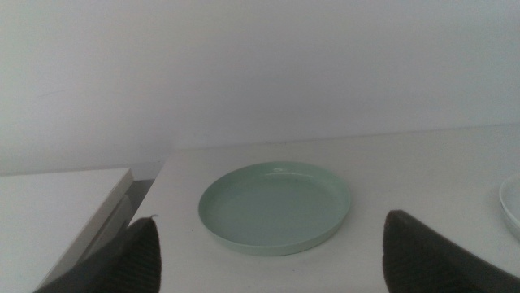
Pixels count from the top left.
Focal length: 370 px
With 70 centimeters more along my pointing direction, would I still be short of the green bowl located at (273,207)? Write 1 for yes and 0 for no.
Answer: 0
